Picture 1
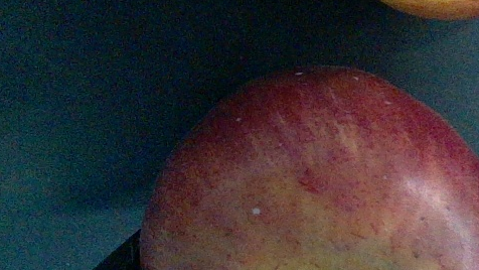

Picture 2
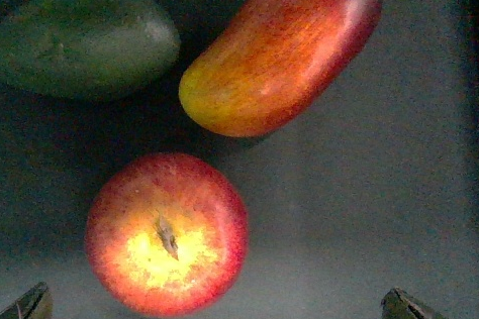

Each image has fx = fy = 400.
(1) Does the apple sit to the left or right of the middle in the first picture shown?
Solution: Right.
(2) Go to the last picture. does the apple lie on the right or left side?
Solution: Left.
